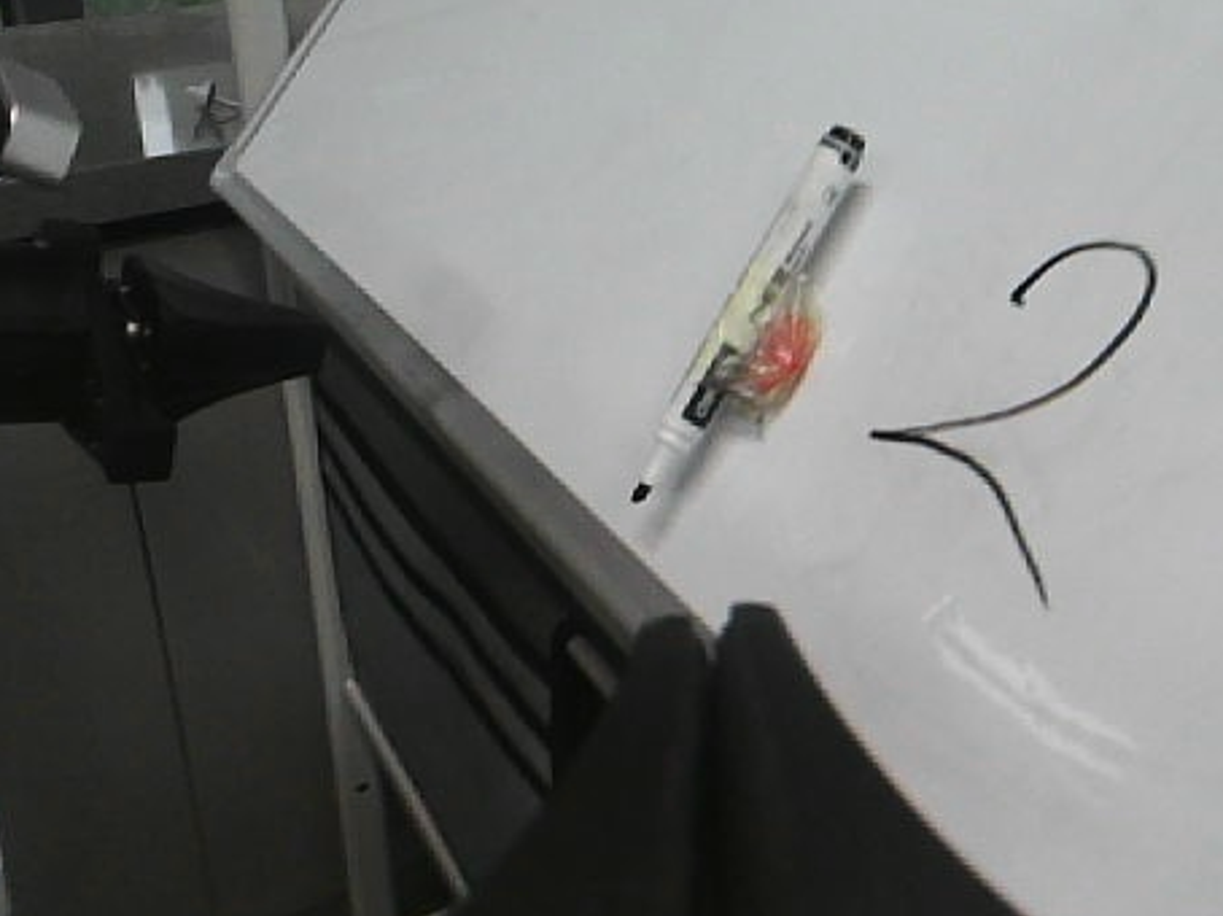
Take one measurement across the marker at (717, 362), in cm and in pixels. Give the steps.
Real size ≈ 14.4 cm
Edges: (634, 502), (855, 132)
Apparent size = √((855 - 634)² + (502 - 132)²) = 431 px
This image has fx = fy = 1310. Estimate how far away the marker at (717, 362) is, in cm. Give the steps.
Distance = focal length · real size / apparent size = 1310 · 14.4 / 431 = 43.8 cm
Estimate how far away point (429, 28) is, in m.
0.749
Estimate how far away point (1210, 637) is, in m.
0.302
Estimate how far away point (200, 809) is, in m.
1.172
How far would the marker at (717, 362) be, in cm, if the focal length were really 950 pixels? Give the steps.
Distance = focal length · real size / apparent size = 950 · 14.4 / 431 = 31.7 cm
